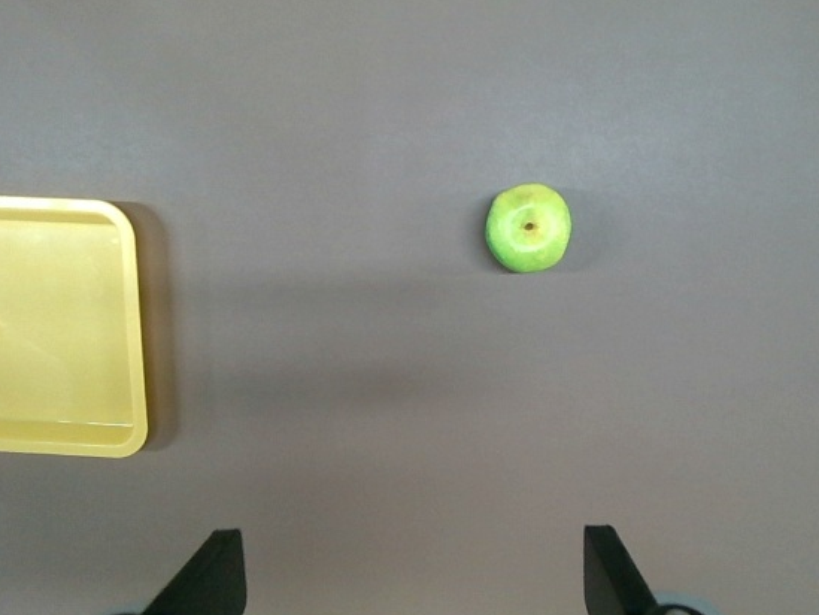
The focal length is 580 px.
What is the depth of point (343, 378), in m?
0.60
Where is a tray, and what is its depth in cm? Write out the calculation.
Position in the image: (55, 309)
Edge pixels: (59, 199), (59, 454)
Size in the image = 454 - 199 = 255 px
Physical size ≈ 26.4 cm
Distance = focal length · physical size / size in the image = 580 · 26.4 / 255 = 60.0 cm
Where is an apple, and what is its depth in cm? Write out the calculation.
Position in the image: (530, 220)
Edge pixels: (528, 184), (528, 272)
Size in the image = 272 - 184 = 88 px
Physical size ≈ 7.6 cm
Distance = focal length · physical size / size in the image = 580 · 7.6 / 88 = 50.1 cm
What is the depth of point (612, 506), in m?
0.61
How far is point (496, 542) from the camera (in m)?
0.63
